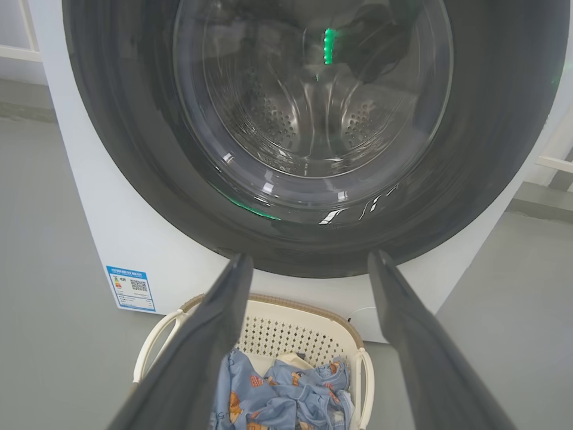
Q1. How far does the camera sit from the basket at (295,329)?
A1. The z-distance from the camera to the basket at (295,329) is 0.511 meters.

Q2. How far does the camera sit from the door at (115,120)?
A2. The z-distance from the camera to the door at (115,120) is 0.333 meters.

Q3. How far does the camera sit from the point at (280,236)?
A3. The z-distance from the camera to the point at (280,236) is 0.400 meters.

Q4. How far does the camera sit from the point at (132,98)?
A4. The z-distance from the camera to the point at (132,98) is 0.329 meters.

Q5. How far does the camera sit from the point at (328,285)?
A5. The z-distance from the camera to the point at (328,285) is 0.489 meters.

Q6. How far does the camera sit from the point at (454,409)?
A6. The z-distance from the camera to the point at (454,409) is 0.059 meters.

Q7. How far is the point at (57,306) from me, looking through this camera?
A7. The point at (57,306) is at a depth of 0.588 meters.

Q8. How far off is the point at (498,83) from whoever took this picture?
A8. The point at (498,83) lies at roughly 0.262 meters from the camera.

